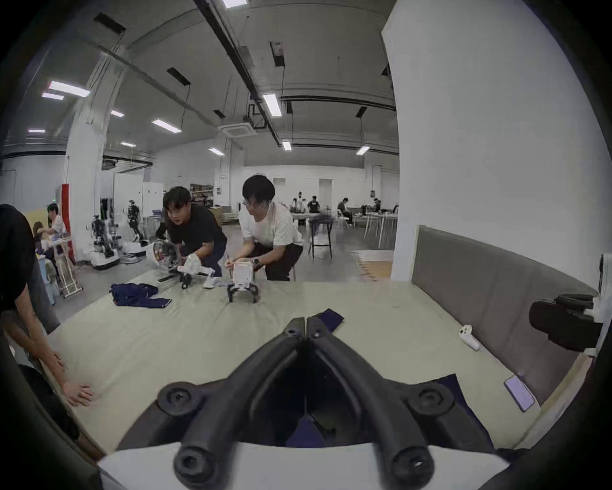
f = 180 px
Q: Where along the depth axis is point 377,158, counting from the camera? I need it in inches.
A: Measured from the camera, point 377,158 is 301.6 in away.
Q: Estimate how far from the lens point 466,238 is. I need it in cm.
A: Point 466,238 lies at roughly 64.1 cm from the camera.
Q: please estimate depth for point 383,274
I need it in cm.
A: Along the camera's viewing axis, point 383,274 is 246.0 cm out.
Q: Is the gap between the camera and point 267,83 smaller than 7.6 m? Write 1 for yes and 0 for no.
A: 1
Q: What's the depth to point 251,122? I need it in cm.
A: From the lens, point 251,122 is about 475.2 cm away.
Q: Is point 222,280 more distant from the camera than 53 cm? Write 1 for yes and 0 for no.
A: 1
